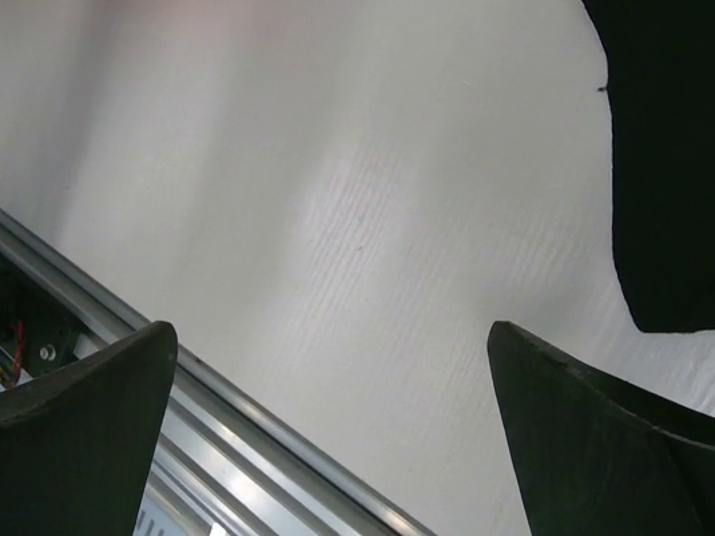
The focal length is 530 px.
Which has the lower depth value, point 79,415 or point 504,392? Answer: Point 79,415
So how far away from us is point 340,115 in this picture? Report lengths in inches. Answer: About 12.9 inches
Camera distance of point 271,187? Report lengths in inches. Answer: About 13.8 inches
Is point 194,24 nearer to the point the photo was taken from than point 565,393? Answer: No
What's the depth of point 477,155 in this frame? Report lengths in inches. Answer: About 11.3 inches
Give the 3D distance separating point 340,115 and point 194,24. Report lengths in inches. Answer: About 5.9 inches
